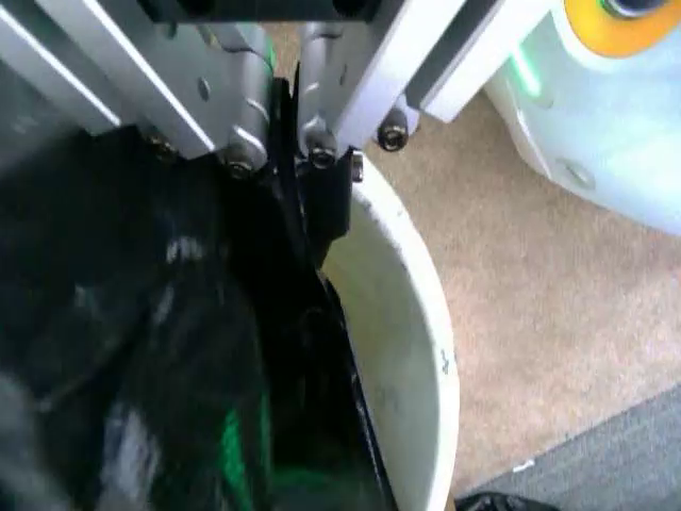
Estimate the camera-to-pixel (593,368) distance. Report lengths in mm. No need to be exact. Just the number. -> 568
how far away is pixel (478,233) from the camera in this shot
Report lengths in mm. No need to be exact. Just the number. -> 504
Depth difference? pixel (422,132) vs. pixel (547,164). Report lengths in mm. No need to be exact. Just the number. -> 134
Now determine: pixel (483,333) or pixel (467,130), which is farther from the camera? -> pixel (483,333)
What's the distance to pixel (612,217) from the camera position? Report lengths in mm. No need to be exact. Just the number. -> 487
